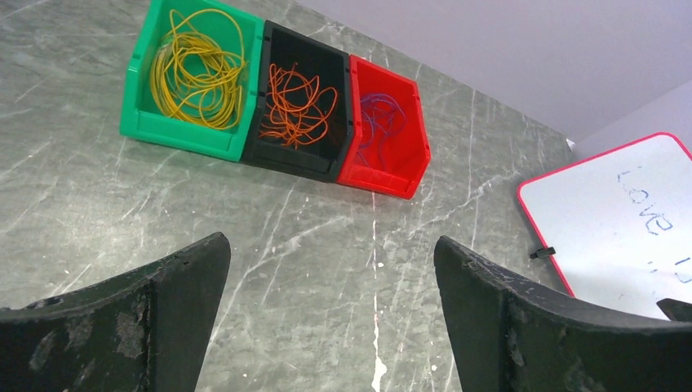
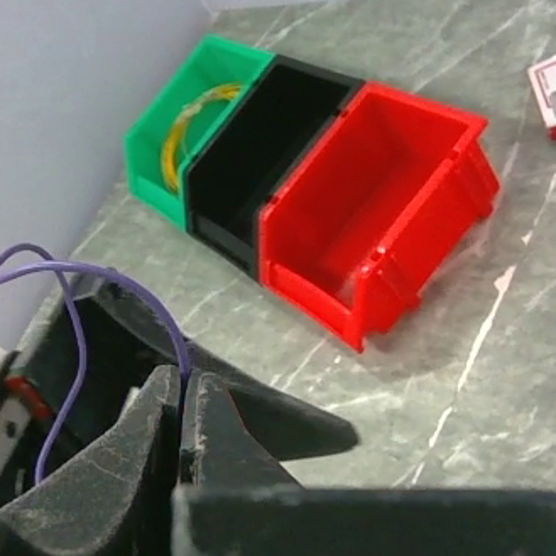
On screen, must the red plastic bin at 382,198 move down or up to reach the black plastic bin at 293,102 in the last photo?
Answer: Up.
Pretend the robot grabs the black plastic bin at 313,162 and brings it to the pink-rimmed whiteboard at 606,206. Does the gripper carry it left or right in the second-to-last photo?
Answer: Right.
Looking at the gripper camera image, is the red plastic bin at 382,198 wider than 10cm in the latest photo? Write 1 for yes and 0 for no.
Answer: 1
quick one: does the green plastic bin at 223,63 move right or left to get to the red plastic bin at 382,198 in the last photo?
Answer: Right.
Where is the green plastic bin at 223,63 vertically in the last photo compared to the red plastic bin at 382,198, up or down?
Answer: Up.
